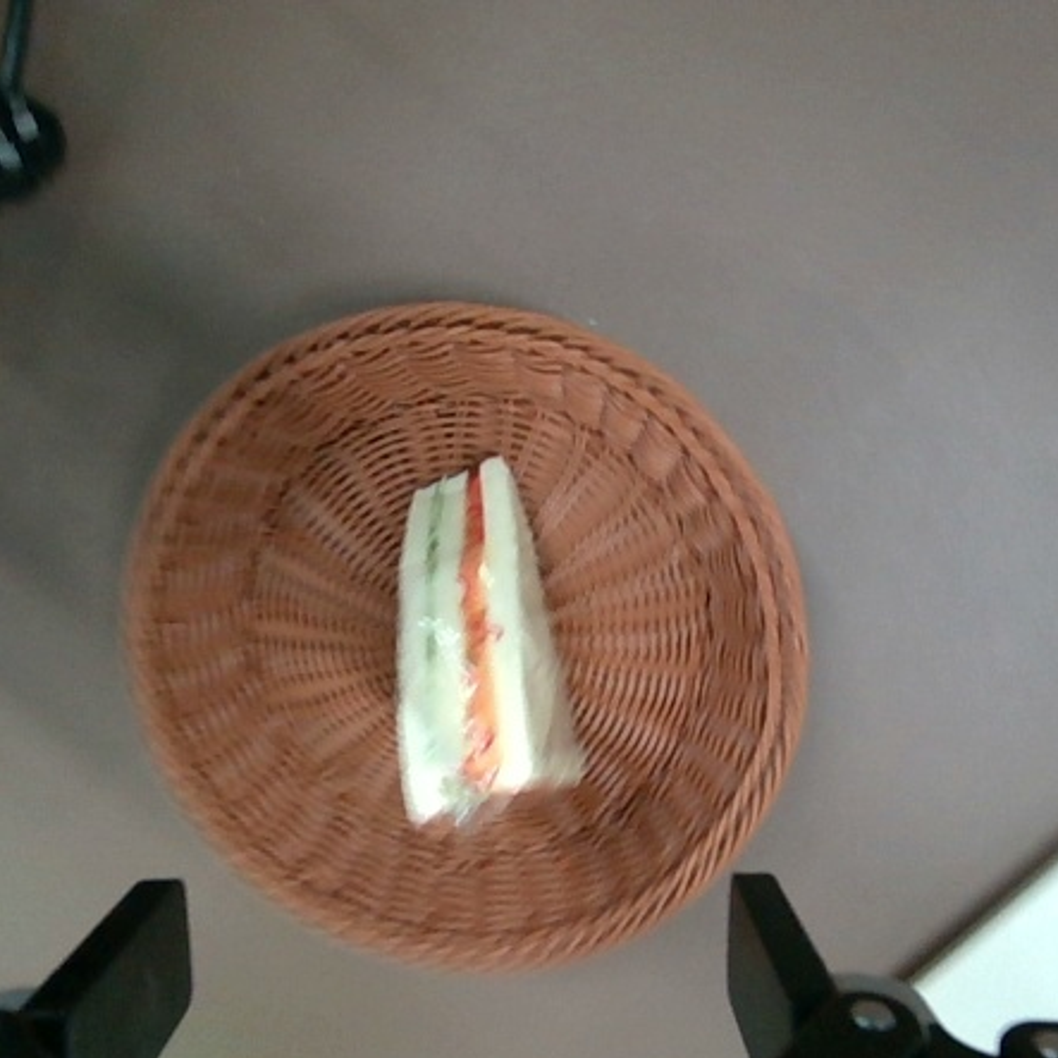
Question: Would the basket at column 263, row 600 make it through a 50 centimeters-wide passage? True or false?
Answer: True

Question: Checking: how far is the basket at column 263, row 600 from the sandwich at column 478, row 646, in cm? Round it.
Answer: Around 14 centimeters

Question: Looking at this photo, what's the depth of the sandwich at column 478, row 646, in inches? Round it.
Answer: Around 14 inches

